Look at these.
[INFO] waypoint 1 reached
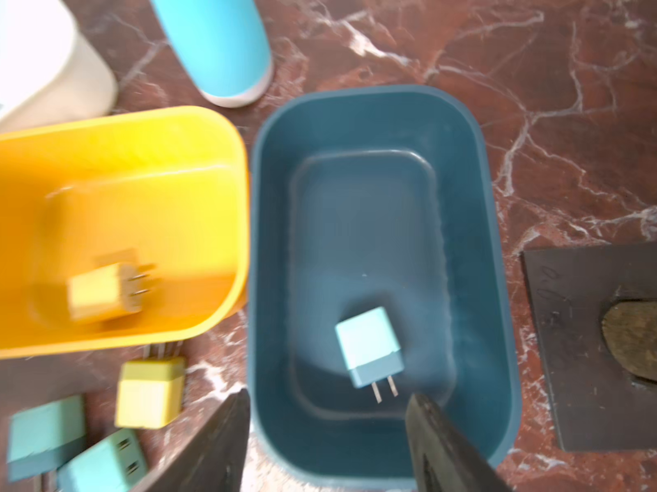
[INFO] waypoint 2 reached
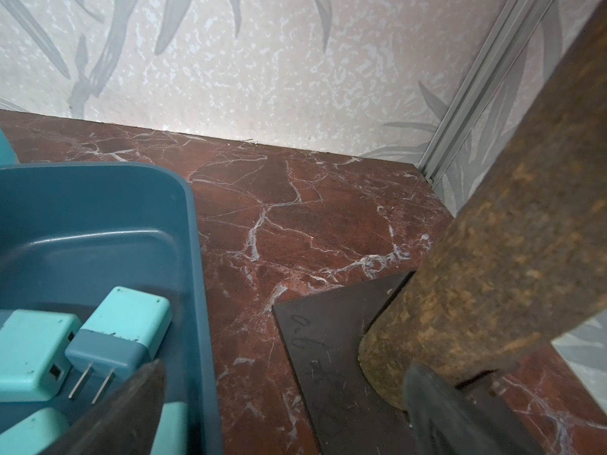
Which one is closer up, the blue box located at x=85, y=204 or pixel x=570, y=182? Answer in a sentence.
Out of the blue box located at x=85, y=204 and pixel x=570, y=182, closest to the camera is pixel x=570, y=182.

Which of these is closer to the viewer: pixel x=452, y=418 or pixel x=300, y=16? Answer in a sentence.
Between pixel x=452, y=418 and pixel x=300, y=16, the one more in the foreground is pixel x=452, y=418.

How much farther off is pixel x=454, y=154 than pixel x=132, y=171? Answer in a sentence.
Taking pixel x=132, y=171 as the reference, pixel x=454, y=154 is farther away by 0.276 m.

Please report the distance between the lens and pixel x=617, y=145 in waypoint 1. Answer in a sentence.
Pixel x=617, y=145 in waypoint 1 appears at a camera distance of 0.255 m.

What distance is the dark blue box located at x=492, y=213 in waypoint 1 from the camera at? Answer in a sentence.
The dark blue box located at x=492, y=213 in waypoint 1 lies at roughly 0.183 m from the camera.

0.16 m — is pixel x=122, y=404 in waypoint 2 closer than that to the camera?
yes

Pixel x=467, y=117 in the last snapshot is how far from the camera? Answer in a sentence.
The z-distance from the camera to pixel x=467, y=117 in the last snapshot is 0.441 m.

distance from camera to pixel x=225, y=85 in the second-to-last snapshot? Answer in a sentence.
The estimated depth of pixel x=225, y=85 in the second-to-last snapshot from the camera is 0.260 m.

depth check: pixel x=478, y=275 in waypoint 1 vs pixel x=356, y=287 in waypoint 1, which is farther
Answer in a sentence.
Of the two, pixel x=478, y=275 in waypoint 1 and pixel x=356, y=287 in waypoint 1, the farther is pixel x=356, y=287 in waypoint 1.

